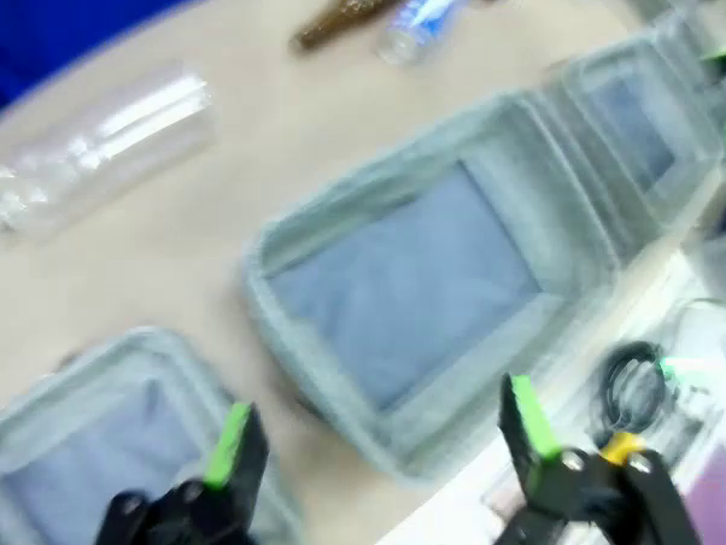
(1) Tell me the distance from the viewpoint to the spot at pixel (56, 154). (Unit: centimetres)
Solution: ~35.7 centimetres
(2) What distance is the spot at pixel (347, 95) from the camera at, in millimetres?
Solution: ~439 millimetres
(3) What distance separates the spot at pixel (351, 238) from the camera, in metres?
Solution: ~0.403 metres
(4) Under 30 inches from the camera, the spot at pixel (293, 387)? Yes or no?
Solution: yes
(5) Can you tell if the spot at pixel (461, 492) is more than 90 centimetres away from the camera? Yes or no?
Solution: no
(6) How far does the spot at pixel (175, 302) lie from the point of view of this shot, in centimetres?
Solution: ~36.2 centimetres
